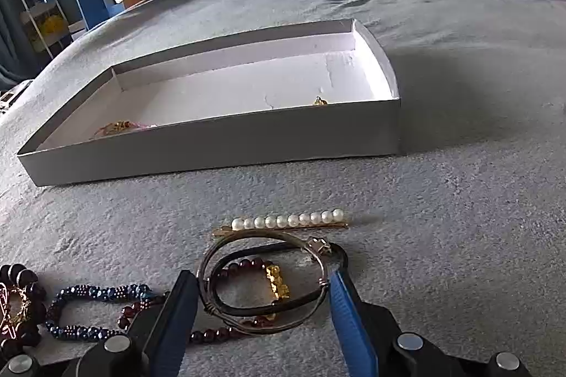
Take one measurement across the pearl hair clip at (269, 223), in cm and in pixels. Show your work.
Actual size ≈ 6.6 cm
Opposite edges: (219, 227), (348, 217)
Size in the image = √((348 - 219)² + (227 - 217)²) = 129 px
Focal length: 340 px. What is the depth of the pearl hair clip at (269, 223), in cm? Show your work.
Depth = focal length · actual size / size in the image = 340 · 6.6 / 129 = 17.4 cm
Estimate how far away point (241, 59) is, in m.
0.343
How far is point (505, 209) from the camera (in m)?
0.143
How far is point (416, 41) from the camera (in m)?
0.336
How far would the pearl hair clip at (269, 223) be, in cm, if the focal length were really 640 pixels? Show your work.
Depth = focal length · actual size / size in the image = 640 · 6.6 / 129 = 32.7 cm
